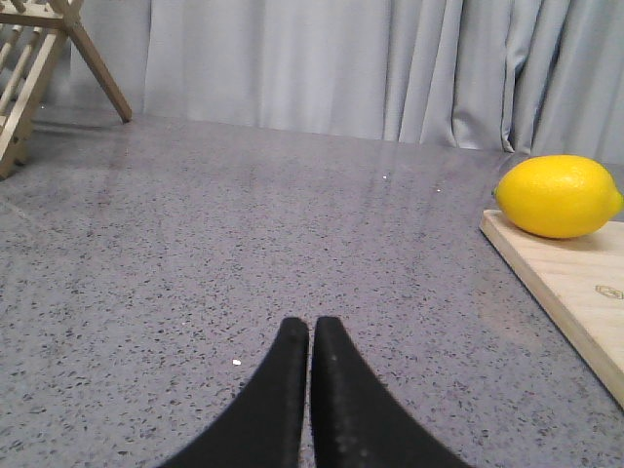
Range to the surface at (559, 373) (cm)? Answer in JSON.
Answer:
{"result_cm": 26.3}
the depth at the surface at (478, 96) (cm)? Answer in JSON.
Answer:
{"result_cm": 73.6}
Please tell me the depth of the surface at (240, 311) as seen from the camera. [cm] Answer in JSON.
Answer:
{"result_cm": 28.8}
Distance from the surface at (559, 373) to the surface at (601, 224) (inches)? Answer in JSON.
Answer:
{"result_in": 6.1}
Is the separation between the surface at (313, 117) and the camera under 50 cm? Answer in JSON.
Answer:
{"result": false}
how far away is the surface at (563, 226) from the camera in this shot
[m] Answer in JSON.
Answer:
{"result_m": 0.366}
